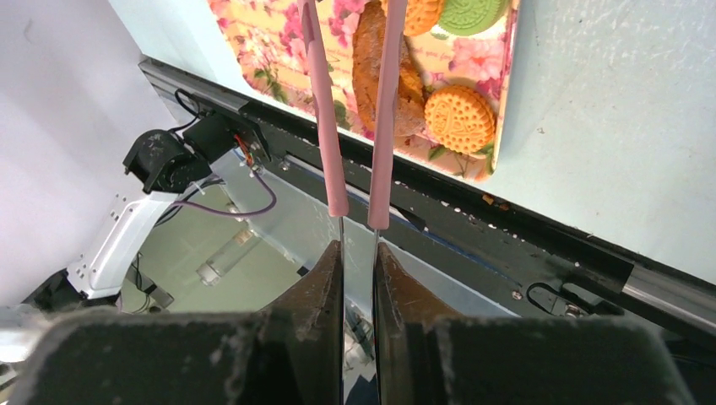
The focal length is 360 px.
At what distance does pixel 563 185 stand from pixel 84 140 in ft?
2.756

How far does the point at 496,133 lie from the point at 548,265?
13.0 centimetres

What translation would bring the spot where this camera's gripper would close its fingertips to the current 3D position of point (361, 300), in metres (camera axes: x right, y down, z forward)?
(0.002, 0.189, 0.622)

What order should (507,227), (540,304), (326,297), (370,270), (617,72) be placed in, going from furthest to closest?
(370,270)
(540,304)
(507,227)
(617,72)
(326,297)

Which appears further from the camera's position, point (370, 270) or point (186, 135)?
point (370, 270)

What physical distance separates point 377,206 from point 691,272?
0.208 meters

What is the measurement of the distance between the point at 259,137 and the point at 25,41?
45.3cm

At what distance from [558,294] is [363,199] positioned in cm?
22.6

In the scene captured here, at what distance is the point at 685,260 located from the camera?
207 mm

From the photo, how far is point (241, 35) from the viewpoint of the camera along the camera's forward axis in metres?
0.366

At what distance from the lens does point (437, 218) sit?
353mm

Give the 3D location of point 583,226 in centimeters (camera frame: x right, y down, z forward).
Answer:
(14.9, 1.6, 24.1)

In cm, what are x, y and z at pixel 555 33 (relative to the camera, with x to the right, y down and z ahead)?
(9.3, -8.1, 17.2)

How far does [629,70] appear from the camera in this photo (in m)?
0.162

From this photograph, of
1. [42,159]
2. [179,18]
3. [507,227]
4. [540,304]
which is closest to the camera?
[507,227]

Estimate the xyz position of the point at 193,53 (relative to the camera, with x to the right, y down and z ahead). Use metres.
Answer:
(-0.228, -0.204, 0.491)

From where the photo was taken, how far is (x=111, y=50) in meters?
0.686

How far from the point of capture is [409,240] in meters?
0.418

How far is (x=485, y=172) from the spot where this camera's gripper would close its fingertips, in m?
0.136

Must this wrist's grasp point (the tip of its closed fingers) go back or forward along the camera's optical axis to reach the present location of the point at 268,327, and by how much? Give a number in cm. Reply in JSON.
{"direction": "back", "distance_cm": 10.9}

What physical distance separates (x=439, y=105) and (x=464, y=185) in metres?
0.099

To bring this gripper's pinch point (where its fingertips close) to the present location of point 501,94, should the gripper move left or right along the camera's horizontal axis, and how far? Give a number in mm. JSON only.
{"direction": "right", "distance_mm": 77}

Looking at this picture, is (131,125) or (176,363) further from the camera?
(131,125)

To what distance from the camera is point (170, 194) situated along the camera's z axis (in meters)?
0.522

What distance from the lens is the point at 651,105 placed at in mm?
166

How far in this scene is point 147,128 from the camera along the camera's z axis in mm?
789

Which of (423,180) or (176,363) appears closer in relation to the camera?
(176,363)
